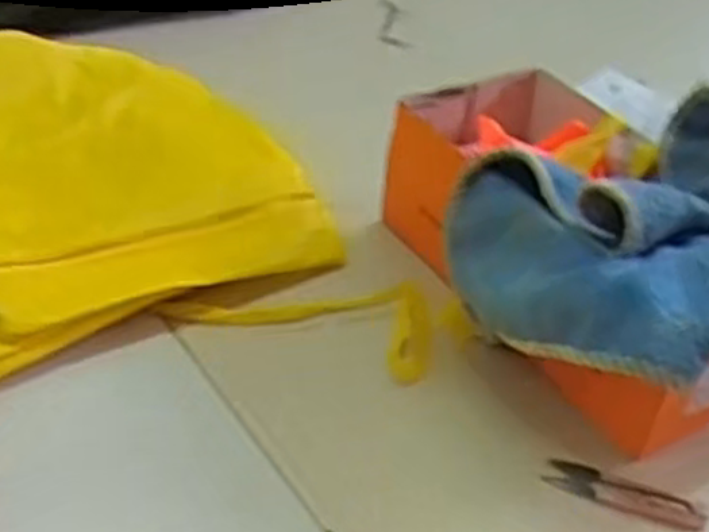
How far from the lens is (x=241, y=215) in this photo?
2.593 ft

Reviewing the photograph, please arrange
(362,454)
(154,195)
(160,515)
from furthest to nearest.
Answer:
(154,195)
(362,454)
(160,515)

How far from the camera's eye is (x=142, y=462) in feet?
2.045

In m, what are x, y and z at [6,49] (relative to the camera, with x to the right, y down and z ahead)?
(-0.315, -0.196, 0.930)

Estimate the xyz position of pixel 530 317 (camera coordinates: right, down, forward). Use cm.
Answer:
(11.0, 3.2, 62.8)

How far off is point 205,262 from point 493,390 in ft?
0.756

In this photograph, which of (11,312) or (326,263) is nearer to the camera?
(11,312)

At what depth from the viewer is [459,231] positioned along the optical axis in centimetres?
69.6

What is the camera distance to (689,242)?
0.640 metres

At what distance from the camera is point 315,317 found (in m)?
0.746

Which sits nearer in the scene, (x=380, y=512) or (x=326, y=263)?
(x=380, y=512)

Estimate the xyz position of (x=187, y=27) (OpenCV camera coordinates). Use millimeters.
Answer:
(-182, -259, 1110)

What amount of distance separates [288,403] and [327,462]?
0.185 ft

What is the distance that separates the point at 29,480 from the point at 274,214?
11.29 inches

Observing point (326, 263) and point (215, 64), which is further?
point (215, 64)

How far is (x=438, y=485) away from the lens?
0.639 metres

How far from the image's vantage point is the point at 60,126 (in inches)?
34.36

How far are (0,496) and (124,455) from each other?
0.243 feet

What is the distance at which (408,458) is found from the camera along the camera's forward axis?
0.654m

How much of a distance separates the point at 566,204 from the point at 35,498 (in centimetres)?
37.2

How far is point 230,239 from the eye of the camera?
768 mm

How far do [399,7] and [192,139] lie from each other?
0.426m

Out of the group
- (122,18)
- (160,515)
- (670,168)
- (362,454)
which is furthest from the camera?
(122,18)
